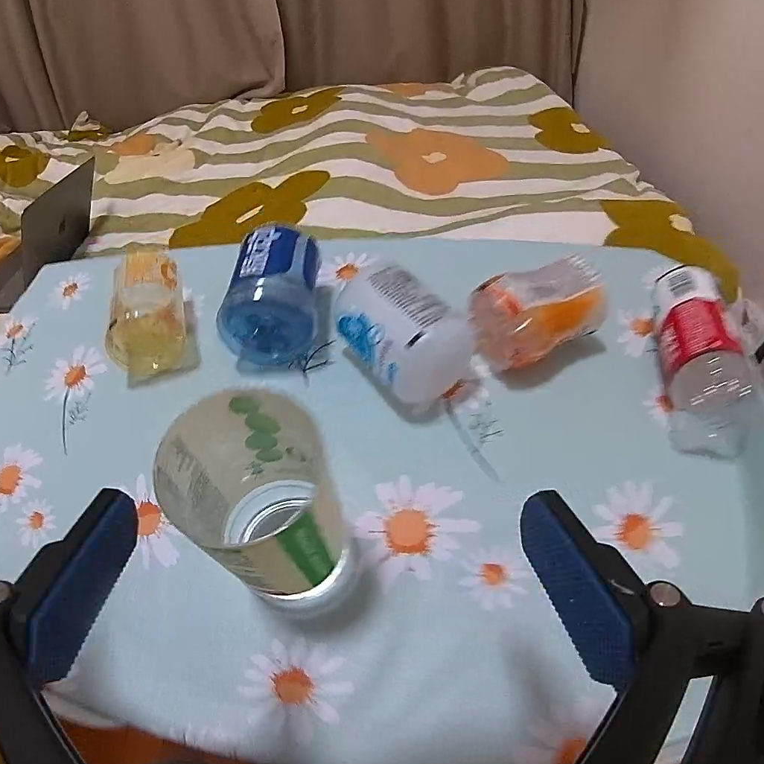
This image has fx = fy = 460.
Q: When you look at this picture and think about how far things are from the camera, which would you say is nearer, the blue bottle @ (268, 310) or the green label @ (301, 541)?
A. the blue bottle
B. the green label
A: B
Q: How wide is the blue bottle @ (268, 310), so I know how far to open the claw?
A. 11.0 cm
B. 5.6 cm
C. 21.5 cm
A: B
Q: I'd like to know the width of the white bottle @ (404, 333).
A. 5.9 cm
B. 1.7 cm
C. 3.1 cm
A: A
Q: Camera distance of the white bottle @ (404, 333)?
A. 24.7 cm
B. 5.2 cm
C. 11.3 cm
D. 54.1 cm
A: A
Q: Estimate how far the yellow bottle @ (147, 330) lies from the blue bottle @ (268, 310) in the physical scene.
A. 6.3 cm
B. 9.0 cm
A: B
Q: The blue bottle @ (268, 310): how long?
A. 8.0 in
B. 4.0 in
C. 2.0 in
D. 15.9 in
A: B
